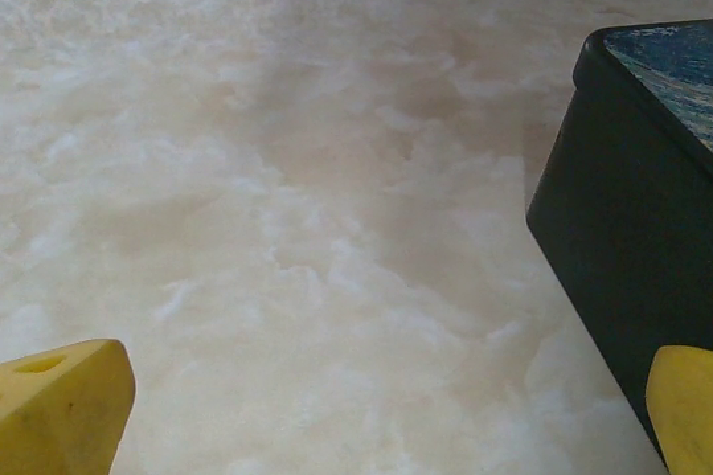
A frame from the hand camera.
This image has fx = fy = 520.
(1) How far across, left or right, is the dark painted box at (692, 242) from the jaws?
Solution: right: 8 centimetres
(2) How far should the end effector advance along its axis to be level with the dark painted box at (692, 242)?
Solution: 4 centimetres
